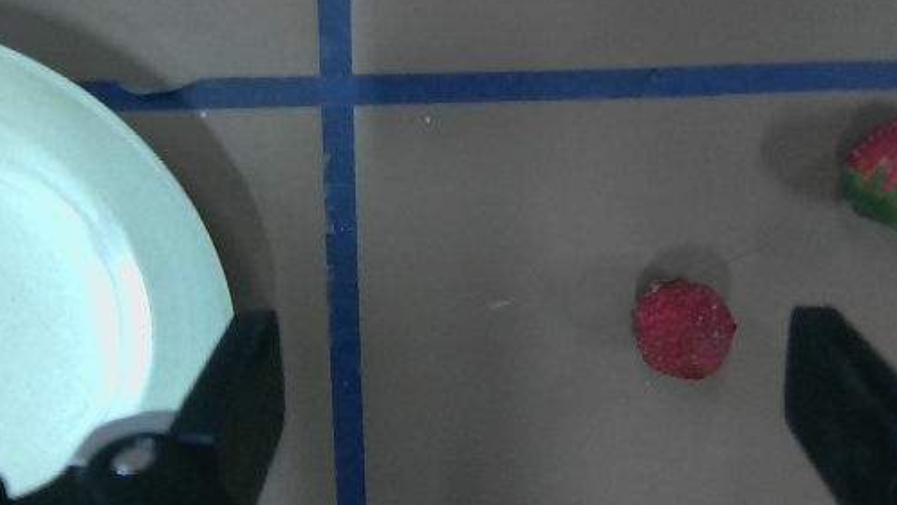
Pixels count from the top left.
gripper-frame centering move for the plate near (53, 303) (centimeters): 13.9 to the left, 3.2 down
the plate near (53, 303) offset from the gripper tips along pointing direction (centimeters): 8.6
